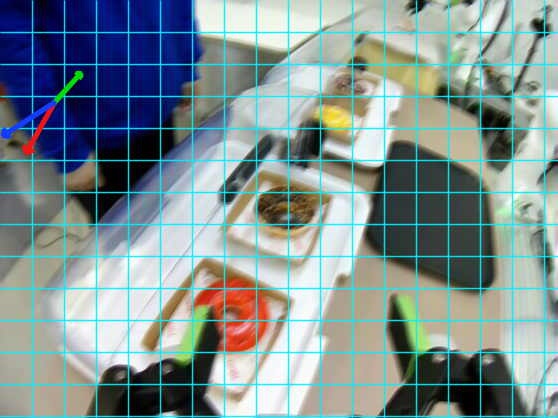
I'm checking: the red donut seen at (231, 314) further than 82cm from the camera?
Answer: No
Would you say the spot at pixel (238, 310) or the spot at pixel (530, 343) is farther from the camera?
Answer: The spot at pixel (530, 343)
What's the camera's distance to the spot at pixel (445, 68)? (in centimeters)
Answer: 153.8cm
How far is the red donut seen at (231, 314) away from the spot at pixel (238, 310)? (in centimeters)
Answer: 1.0cm
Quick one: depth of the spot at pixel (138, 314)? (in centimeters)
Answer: 35.6cm
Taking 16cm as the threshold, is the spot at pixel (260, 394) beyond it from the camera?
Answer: Yes
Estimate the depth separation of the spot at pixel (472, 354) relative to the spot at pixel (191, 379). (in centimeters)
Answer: 28.9cm
